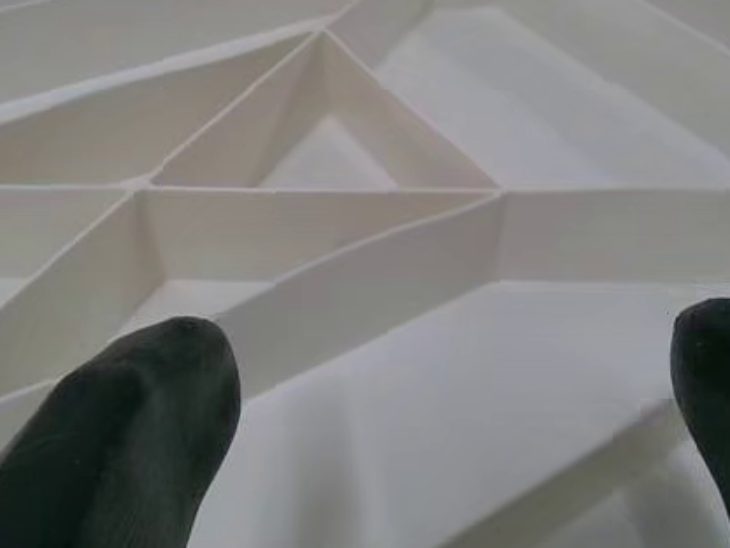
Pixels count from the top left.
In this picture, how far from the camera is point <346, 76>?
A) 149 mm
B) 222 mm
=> B
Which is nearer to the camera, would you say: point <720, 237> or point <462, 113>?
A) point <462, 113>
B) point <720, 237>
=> B
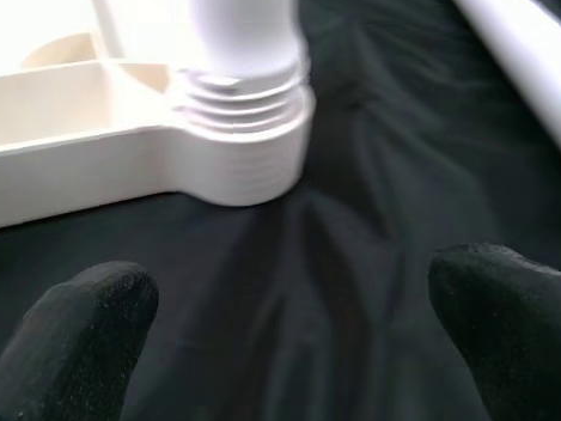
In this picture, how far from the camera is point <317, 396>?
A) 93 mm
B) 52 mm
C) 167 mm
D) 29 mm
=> C
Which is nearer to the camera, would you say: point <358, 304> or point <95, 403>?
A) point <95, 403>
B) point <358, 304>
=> A
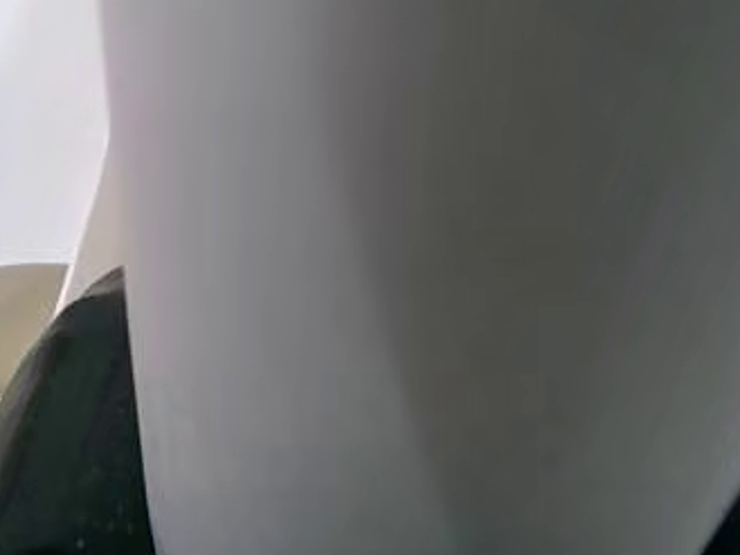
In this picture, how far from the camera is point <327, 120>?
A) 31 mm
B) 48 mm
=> B
